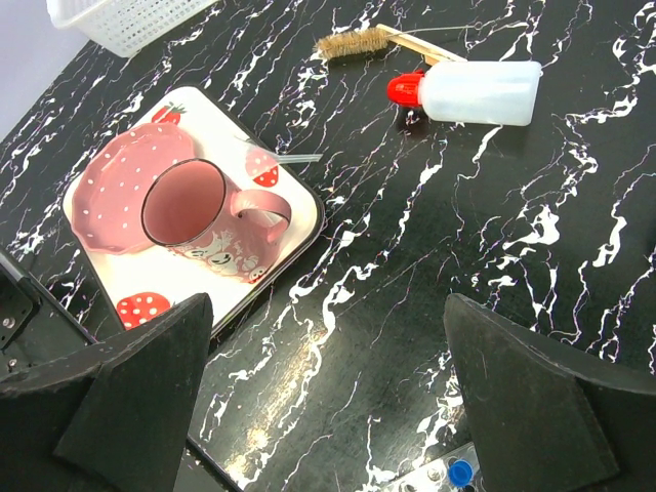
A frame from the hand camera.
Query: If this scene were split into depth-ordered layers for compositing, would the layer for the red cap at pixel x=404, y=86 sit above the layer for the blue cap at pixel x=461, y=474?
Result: no
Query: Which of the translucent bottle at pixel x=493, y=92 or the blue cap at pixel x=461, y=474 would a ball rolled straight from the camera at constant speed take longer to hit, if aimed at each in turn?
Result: the translucent bottle
